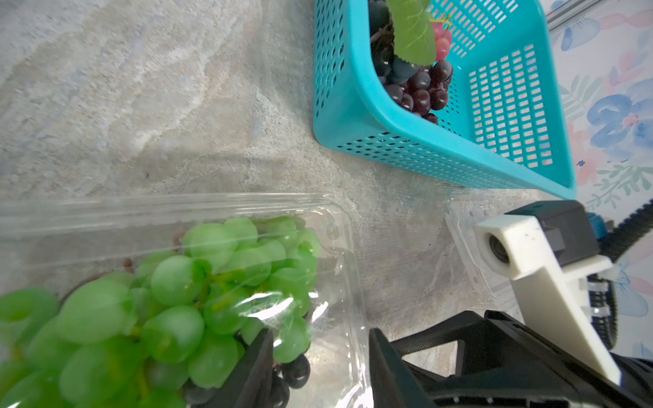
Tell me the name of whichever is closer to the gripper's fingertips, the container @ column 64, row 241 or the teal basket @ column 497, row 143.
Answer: The container.
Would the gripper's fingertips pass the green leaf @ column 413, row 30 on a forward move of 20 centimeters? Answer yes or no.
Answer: Yes.
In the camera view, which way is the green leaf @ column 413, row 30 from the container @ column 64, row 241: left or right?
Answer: Right.
